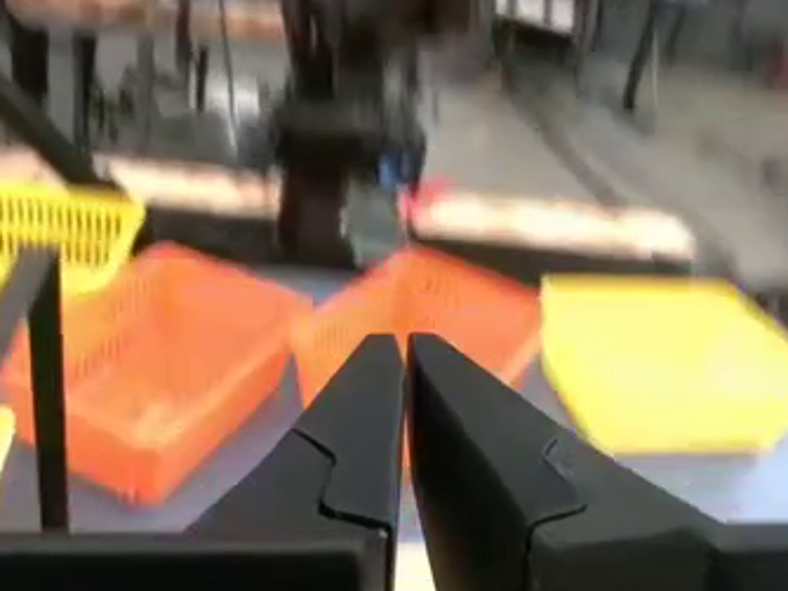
For alignment with the orange basket seen at (175, 340), would you move the gripper left or right?
left

whats the distance to the red-orange basket seen at (426, 295) from the gripper fingers
(Unit: centimeters)
44.2 cm

Estimate the camera's range to the orange basket seen at (175, 340). (Unit: centimeters)
49.9 cm

